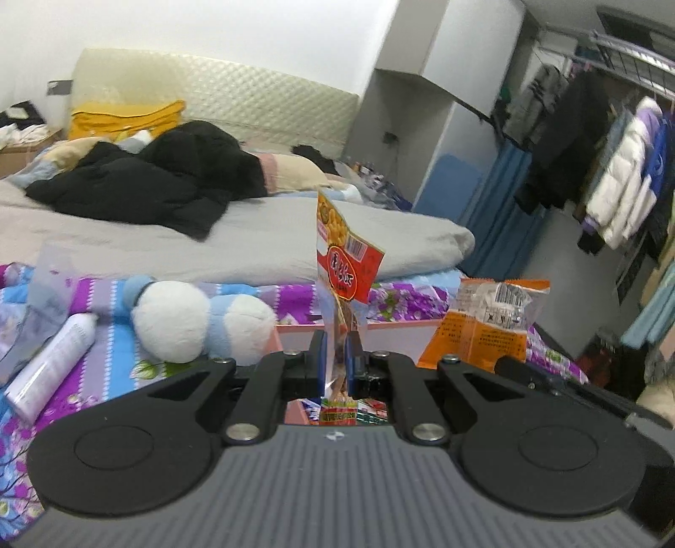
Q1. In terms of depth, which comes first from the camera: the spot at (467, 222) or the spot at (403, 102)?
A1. The closer one is the spot at (403, 102).

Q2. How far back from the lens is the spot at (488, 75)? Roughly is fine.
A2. It's 1.7m away.

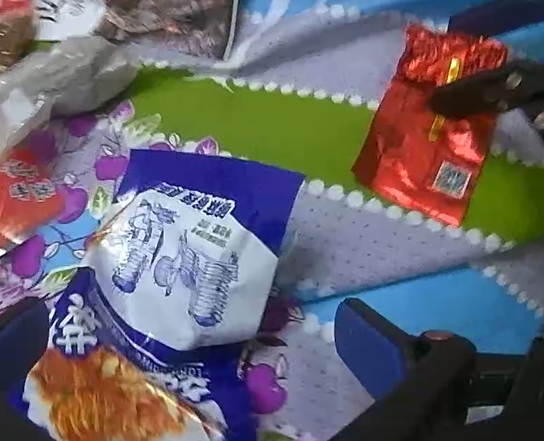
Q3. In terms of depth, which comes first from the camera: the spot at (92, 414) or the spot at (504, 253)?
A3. The closer one is the spot at (92, 414).

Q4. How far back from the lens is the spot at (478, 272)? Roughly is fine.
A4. It's 0.2m away.

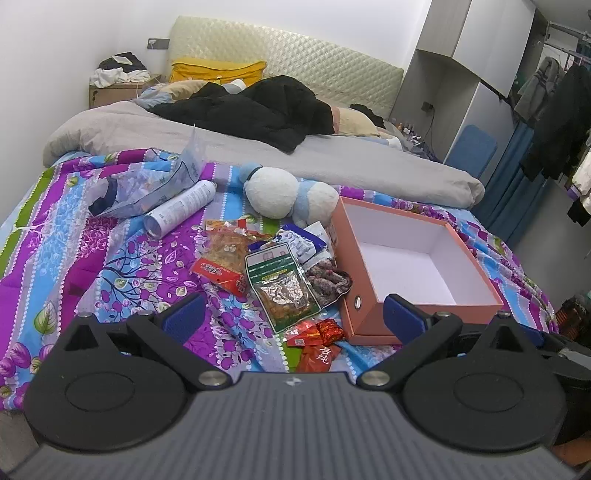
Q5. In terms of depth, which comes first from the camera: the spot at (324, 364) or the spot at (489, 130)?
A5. The closer one is the spot at (324, 364).

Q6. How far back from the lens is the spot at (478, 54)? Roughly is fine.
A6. It's 1.4m away.

